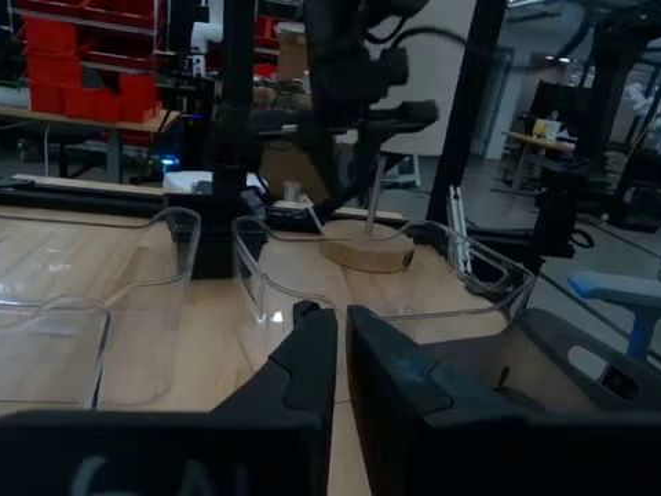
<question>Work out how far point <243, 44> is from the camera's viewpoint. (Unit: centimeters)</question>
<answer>53.4 centimetres</answer>
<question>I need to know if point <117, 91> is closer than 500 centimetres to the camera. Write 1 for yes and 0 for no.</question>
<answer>1</answer>
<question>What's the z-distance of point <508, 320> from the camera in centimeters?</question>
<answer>56.5 centimetres</answer>
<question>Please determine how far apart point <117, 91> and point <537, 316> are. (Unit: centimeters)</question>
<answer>224.8 centimetres</answer>
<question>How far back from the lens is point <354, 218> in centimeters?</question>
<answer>80.2 centimetres</answer>
